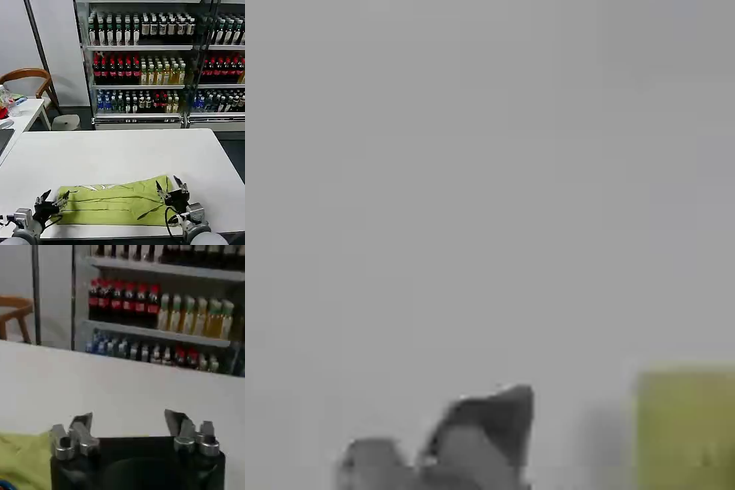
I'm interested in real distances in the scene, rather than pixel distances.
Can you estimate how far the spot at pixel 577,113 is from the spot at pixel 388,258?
~12.0 cm
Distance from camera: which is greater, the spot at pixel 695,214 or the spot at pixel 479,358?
The spot at pixel 695,214
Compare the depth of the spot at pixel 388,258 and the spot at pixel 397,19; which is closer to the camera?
The spot at pixel 388,258
